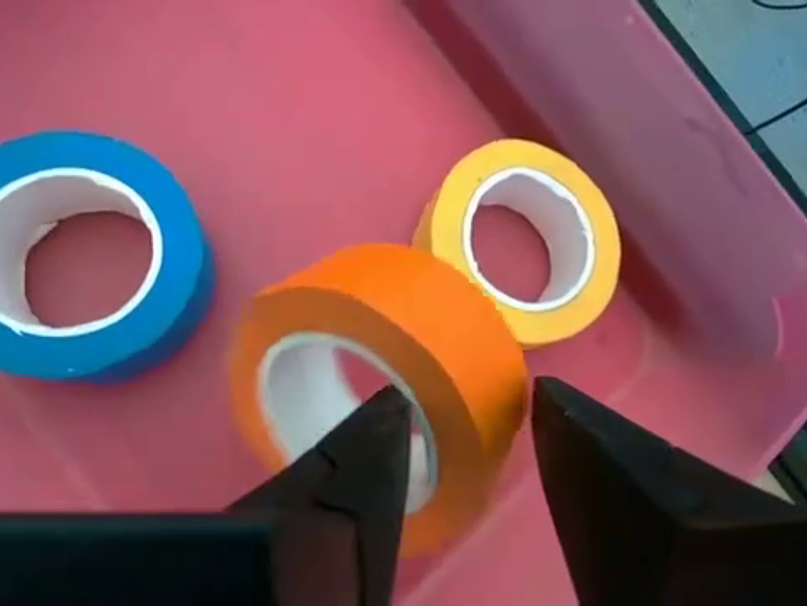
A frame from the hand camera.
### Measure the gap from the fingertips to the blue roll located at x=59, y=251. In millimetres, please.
121 millimetres.

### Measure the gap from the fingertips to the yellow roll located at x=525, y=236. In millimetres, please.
91 millimetres.

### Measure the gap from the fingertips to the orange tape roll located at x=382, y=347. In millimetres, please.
25 millimetres.

